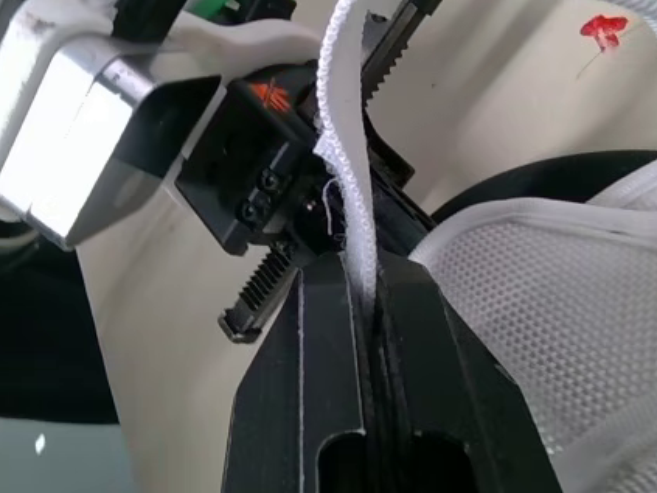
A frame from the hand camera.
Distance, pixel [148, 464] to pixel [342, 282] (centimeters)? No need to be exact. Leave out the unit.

24

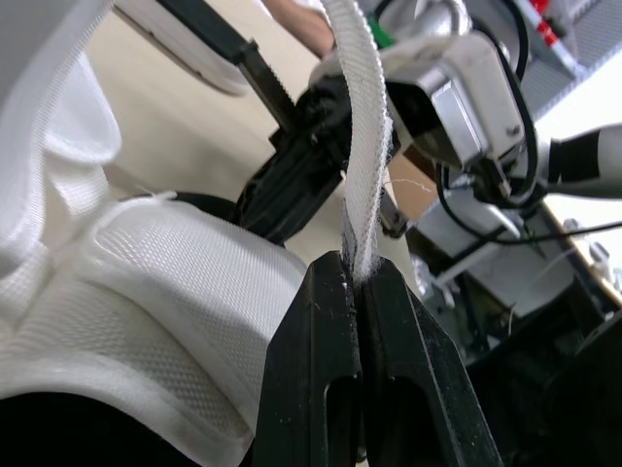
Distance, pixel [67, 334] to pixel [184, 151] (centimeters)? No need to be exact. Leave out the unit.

19

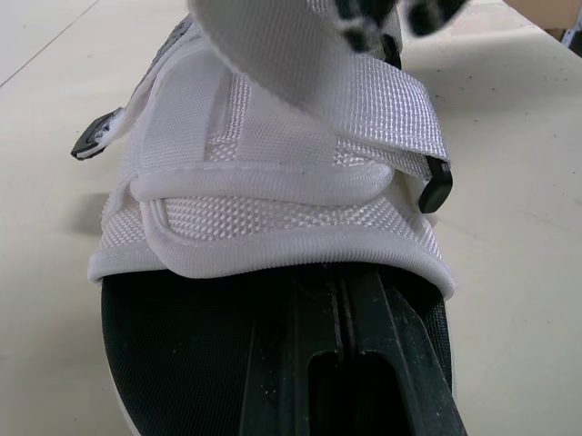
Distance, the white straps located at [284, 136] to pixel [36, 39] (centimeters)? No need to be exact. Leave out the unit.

36

